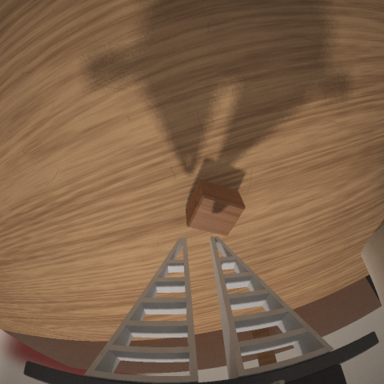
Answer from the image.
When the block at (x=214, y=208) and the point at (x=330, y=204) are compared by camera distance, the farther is the point at (x=330, y=204).
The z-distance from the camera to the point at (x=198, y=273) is seventeen centimetres.
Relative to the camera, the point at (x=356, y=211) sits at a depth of fifteen centimetres.
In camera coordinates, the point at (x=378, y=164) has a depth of thirteen centimetres.
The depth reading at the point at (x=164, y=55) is nine centimetres.
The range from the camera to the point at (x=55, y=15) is seven centimetres.
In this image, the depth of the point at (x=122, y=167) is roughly twelve centimetres.
